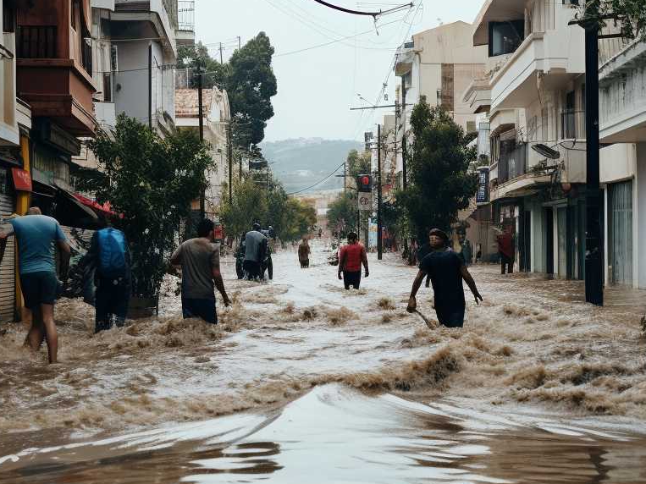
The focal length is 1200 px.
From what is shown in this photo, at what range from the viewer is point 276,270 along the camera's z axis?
55805 millimetres

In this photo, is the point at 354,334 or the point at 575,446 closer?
the point at 575,446

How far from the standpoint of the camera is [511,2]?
45.4m

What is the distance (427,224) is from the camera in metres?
60.2

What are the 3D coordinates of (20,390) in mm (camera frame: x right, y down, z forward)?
(-2721, 1337, 10779)

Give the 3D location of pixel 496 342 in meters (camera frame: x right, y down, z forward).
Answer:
(2.00, 1.16, 13.89)

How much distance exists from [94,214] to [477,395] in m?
18.8

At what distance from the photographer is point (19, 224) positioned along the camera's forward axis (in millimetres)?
13747

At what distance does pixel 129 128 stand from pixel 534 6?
25719 mm

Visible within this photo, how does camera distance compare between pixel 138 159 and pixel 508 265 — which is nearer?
pixel 138 159

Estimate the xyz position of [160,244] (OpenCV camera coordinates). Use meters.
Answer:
(-2.81, 0.04, 20.77)

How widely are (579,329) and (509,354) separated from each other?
283cm

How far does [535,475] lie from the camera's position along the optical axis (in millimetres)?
6306

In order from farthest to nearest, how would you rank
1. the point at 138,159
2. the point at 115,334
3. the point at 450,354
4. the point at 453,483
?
the point at 138,159 → the point at 115,334 → the point at 450,354 → the point at 453,483

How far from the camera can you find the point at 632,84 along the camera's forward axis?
92.6 ft

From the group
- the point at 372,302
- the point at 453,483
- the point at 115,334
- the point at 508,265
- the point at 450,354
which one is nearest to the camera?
the point at 453,483

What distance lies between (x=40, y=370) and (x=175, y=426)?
4.23 m

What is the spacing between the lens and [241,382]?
11.7 metres

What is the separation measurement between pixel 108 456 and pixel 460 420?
299 cm

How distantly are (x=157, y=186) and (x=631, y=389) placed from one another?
12189 mm

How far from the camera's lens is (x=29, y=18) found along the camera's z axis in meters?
22.6

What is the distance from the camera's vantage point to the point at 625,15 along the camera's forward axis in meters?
13.4
